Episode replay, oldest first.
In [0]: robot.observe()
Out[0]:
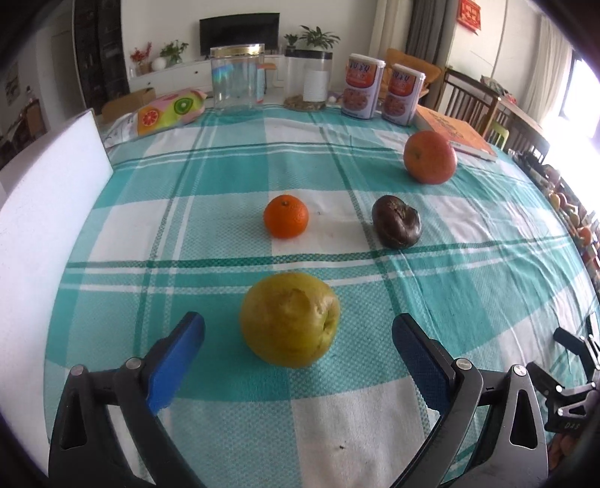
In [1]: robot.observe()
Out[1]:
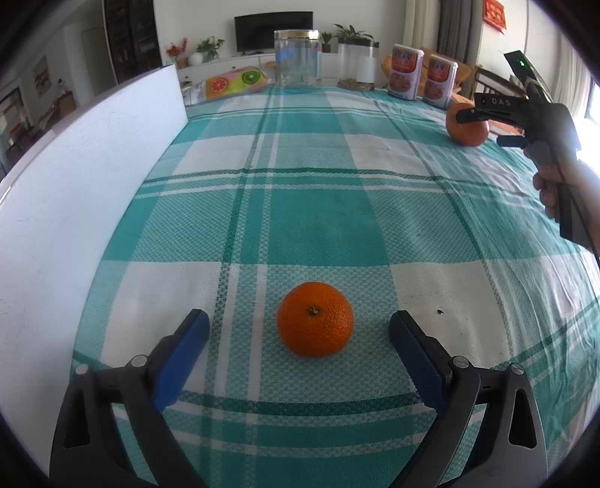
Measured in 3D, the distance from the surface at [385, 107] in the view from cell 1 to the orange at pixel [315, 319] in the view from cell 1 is 0.37m.
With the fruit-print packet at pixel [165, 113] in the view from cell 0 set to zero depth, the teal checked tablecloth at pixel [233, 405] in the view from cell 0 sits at -0.18m.
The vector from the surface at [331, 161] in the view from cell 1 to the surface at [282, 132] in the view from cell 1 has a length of 0.08m.
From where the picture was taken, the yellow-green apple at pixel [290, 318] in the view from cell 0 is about 0.10m away.
